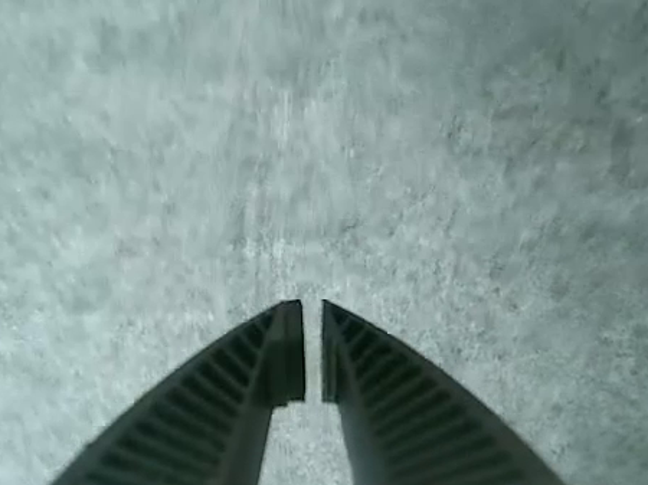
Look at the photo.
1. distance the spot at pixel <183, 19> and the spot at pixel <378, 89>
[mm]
78
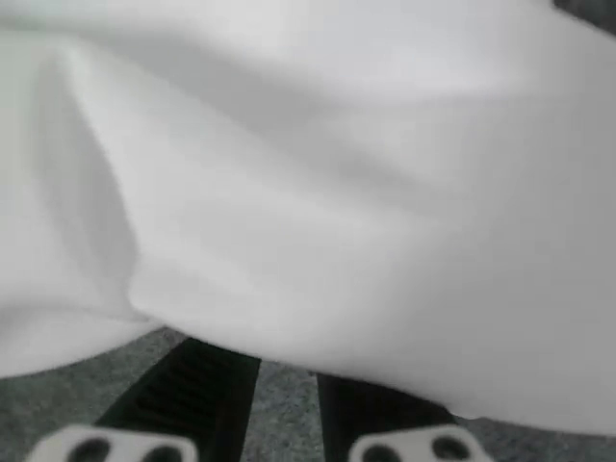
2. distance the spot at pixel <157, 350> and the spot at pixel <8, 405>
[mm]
55
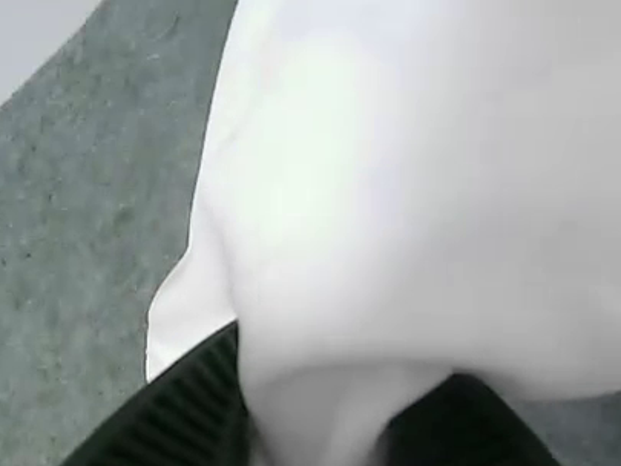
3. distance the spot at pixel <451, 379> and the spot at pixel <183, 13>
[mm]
263
